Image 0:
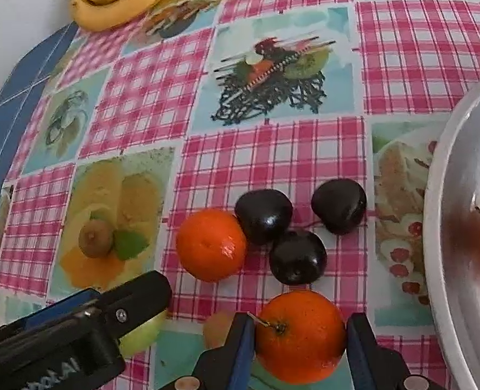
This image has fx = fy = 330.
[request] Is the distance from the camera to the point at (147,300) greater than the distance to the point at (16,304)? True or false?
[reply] False
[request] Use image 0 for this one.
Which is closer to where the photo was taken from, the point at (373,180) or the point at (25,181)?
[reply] point at (373,180)
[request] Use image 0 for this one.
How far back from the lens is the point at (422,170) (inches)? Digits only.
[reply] 6.2
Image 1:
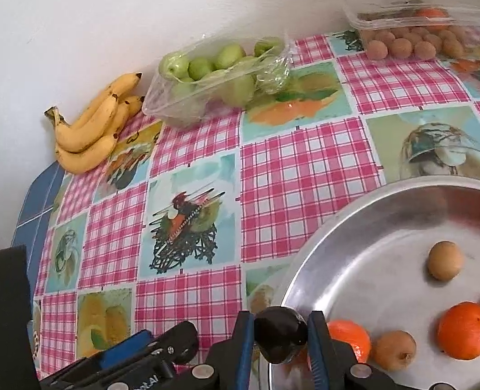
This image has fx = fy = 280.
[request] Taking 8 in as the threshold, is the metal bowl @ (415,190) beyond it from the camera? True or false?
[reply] False
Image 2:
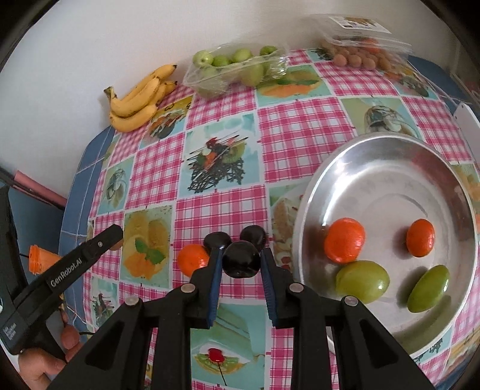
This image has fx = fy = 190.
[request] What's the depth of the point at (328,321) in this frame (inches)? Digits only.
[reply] 2.4
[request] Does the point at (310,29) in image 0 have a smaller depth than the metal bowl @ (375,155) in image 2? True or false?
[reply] False
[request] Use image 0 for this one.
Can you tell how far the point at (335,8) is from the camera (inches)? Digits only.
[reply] 9.2
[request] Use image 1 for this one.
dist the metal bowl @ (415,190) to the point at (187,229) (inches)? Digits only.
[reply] 8.1
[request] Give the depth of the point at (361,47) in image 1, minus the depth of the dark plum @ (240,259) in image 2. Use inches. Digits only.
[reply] 7.5
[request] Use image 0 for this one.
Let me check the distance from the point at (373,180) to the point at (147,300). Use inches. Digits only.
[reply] 5.0
